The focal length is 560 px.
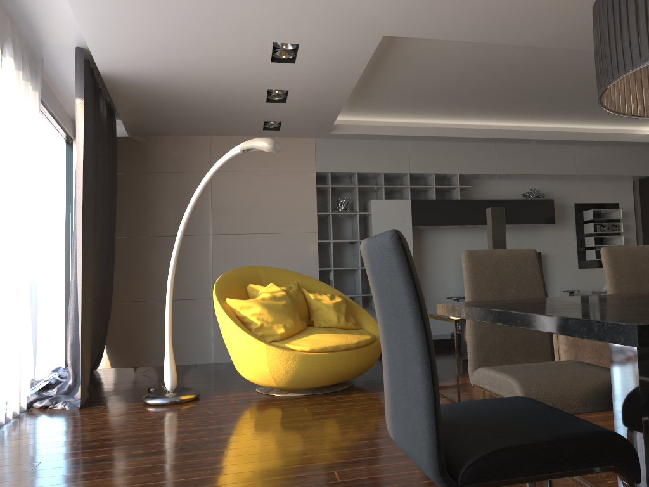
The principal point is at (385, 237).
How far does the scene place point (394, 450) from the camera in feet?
9.07

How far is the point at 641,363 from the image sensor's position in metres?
1.49

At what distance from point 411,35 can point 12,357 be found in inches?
135

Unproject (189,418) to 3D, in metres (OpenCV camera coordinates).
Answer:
(-1.26, 1.16, 3.59)

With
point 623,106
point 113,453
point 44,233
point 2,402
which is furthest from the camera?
point 44,233

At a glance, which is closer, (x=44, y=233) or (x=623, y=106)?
(x=623, y=106)

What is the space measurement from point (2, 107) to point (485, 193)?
17.5ft

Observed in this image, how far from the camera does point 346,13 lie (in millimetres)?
3466

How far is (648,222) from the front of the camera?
10391mm

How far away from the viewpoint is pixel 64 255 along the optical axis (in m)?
5.75

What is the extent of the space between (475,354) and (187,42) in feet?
9.50

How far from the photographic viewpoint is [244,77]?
4472mm

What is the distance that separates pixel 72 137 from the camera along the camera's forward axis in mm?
6081

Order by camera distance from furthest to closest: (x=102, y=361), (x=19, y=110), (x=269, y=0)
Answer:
1. (x=102, y=361)
2. (x=19, y=110)
3. (x=269, y=0)

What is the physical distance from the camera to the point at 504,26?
374 cm

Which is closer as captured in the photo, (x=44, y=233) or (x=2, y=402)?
(x=2, y=402)

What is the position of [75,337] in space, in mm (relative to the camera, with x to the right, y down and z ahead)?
(-2421, 773, 4351)

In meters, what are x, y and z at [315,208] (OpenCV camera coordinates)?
(-0.81, -0.33, 6.41)

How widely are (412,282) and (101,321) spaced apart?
5183 mm

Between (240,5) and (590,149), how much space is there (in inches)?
212

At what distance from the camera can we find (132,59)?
4.05 metres

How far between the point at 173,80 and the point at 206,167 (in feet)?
5.74

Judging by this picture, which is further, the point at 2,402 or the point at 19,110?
the point at 19,110
